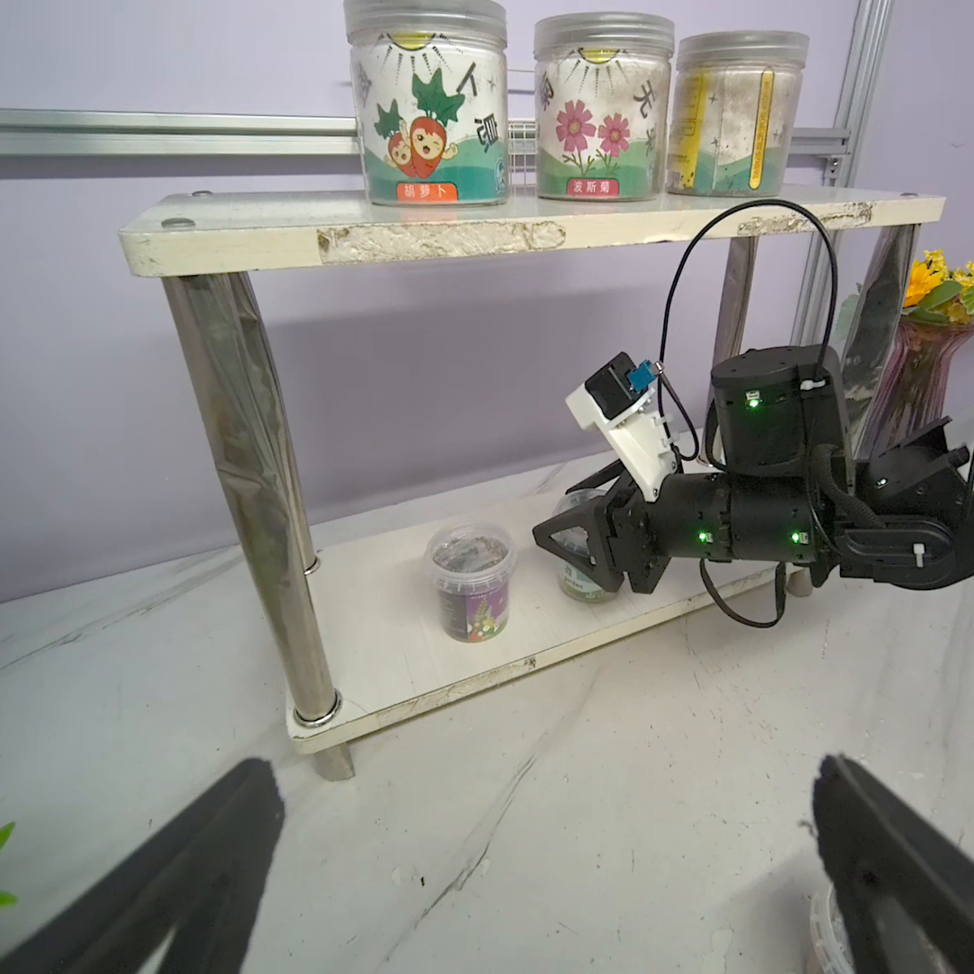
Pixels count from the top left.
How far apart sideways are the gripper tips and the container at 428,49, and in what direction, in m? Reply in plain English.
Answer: Lining my fingers up with the container at 428,49 takes a sideways move of 0.059 metres left.
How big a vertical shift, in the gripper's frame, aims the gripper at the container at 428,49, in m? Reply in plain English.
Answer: In the wrist view, the vertical jog that puts the tool tip in line with the container at 428,49 is 0.142 metres up.
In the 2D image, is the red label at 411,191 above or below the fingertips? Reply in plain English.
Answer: In the 2D image, the red label at 411,191 is above the fingertips.
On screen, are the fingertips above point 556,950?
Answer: Yes.
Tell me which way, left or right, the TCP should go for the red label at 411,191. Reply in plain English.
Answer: Aligning the TCP with the red label at 411,191 requires a shift to the left.
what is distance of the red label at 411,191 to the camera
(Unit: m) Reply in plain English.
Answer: The z-distance from the camera to the red label at 411,191 is 0.290 metres.
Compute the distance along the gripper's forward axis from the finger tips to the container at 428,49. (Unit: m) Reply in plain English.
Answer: The fingertips would come level with the container at 428,49 after a forward move of 0.259 metres.
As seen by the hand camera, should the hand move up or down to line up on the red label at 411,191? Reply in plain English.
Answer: In the wrist camera image, pointing straight at the red label at 411,191 requires the gripper to move up.
